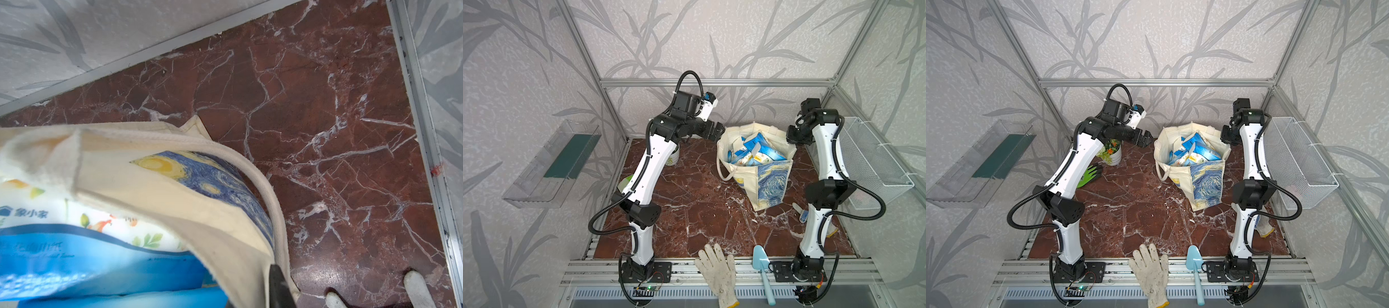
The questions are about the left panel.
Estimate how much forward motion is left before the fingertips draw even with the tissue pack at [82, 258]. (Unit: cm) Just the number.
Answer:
2.2
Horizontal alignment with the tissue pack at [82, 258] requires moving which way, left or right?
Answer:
left
